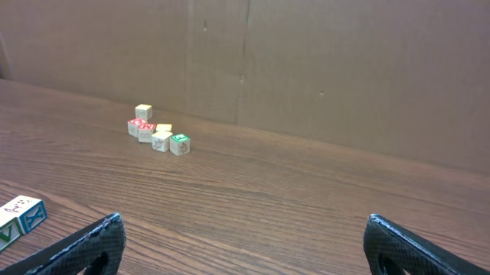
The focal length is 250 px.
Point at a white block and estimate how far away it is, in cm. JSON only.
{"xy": [162, 136], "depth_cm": 48.8}
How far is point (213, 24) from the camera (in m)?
0.571
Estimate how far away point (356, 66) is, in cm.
52.9
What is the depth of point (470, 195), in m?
0.464
